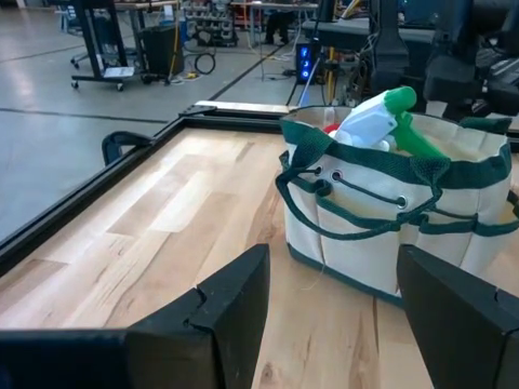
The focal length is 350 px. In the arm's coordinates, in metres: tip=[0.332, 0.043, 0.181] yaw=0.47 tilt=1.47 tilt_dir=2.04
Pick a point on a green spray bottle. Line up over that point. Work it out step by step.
Green spray bottle: pixel (388, 119)
Spot straight below the gripper: below the picture
Error right in the picture ≈ 0.048 m
Error up in the picture ≈ 0.156 m
Picture right, in the arm's axes = (cos(yaw), sin(yaw)) = (cos(0.47), sin(0.47)) = (0.892, 0.453)
Picture up, in the arm's axes = (-sin(yaw), cos(yaw)) = (-0.453, 0.892)
Move = error right × picture right + error up × picture up = 0.048 × (0.892, 0.453) + 0.156 × (-0.453, 0.892) = (-0.028, 0.161) m
New position = tip + move = (0.332, 0.043) + (-0.028, 0.161) = (0.304, 0.204) m
Distance to move = √((-0.028)² + 0.161²) = 0.163 m
Lined up before the move (within 0.02 m)? 0.163 ≥ 0.02, so no
